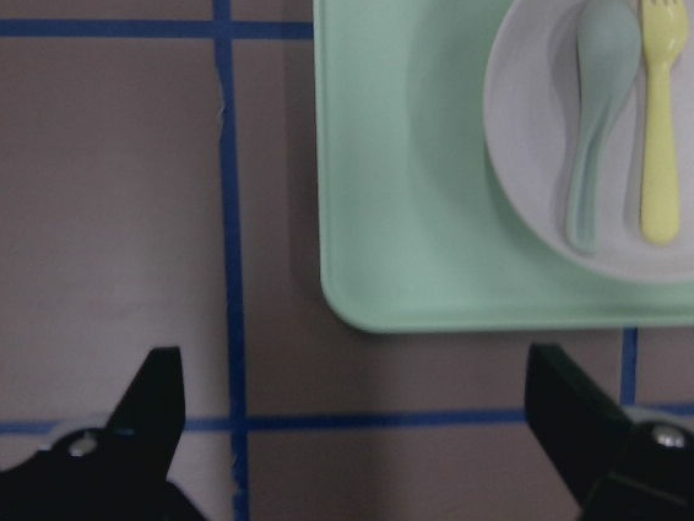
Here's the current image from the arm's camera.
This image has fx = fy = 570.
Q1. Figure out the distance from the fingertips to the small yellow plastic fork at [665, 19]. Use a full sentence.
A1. The separation between the fingertips and the small yellow plastic fork measures 12 inches.

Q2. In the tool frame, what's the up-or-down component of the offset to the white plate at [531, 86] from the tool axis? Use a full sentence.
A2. In gripper coordinates, the vertical delta from the gripper's pointing axis to the white plate is 3 inches up.

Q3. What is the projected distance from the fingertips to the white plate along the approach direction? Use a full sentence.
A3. The gripper's remaining advance to be level with the white plate is 8 inches.

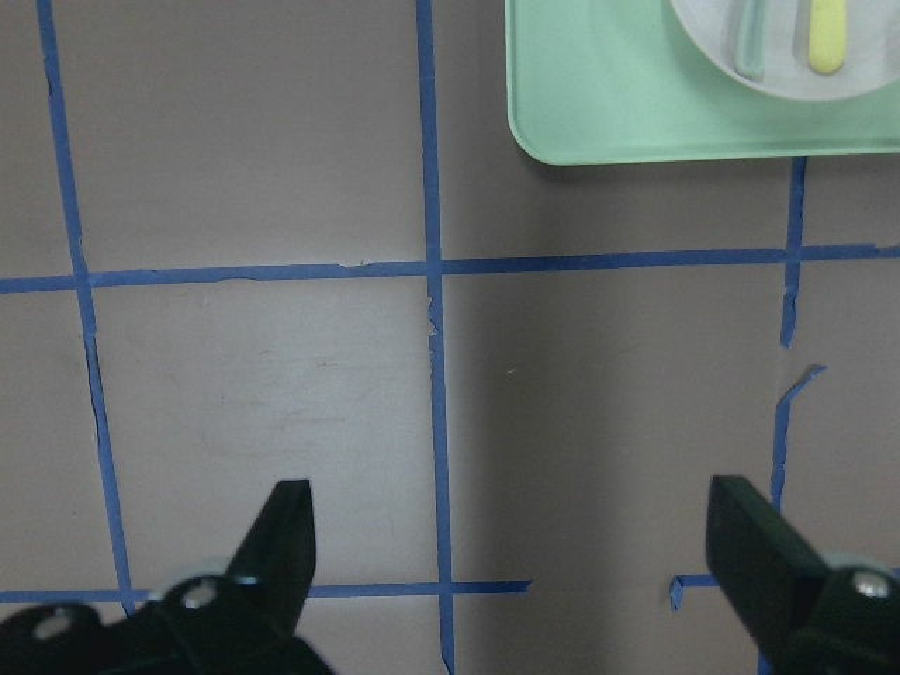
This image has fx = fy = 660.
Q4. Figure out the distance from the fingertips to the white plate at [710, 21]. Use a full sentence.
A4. The separation between the fingertips and the white plate measures 15 inches.

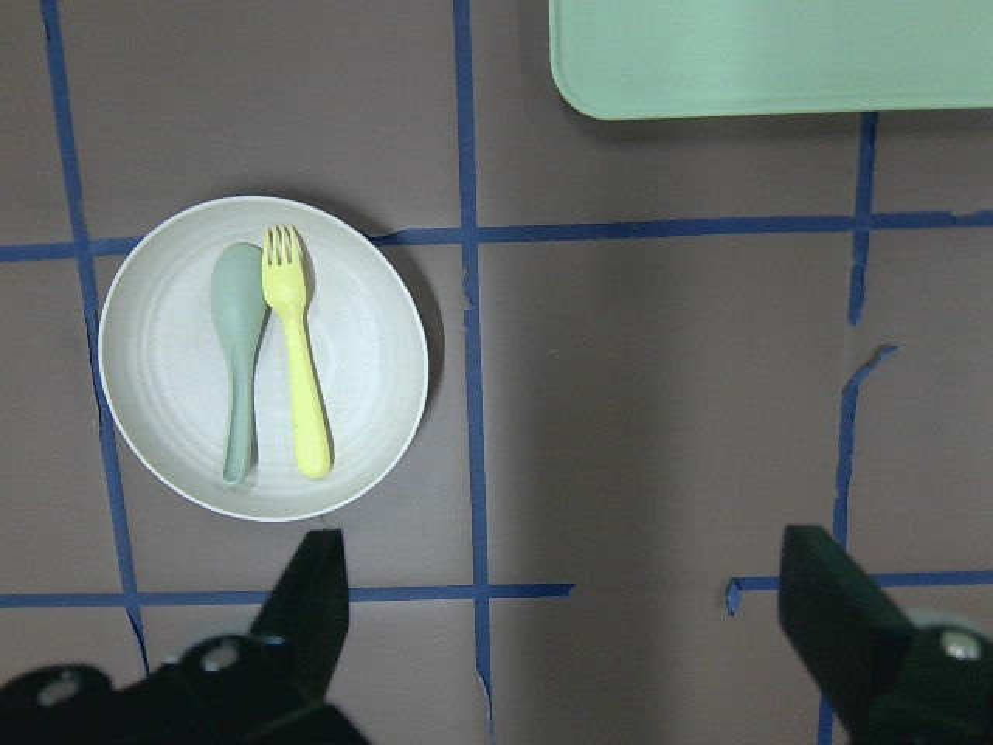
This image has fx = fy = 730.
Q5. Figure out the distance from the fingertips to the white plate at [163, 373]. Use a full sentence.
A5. The separation between the fingertips and the white plate measures 15 inches.

